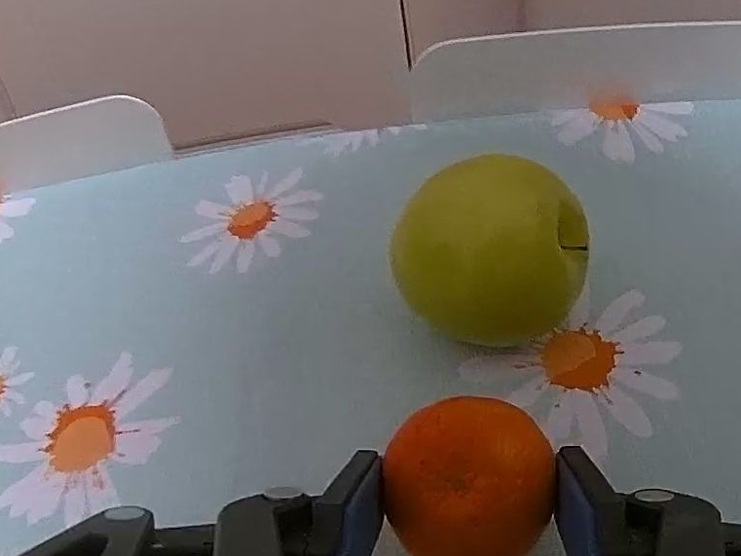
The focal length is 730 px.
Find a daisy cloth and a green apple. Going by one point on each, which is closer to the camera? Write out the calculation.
Daisy cloth: at (286, 330), depth ≈ 22.4 cm
Green apple: at (491, 249), depth ≈ 18.4 cm
Depths: 18.4 < 22.4
Closer: green apple
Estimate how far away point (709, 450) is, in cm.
18.6
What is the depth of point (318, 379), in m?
0.21
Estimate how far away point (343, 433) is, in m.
0.20
